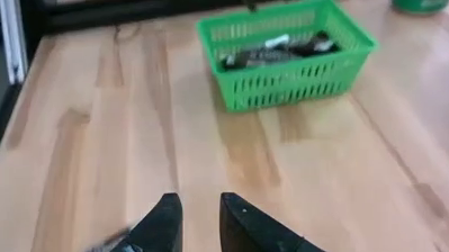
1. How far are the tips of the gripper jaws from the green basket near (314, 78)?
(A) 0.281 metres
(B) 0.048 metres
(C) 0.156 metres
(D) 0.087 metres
A
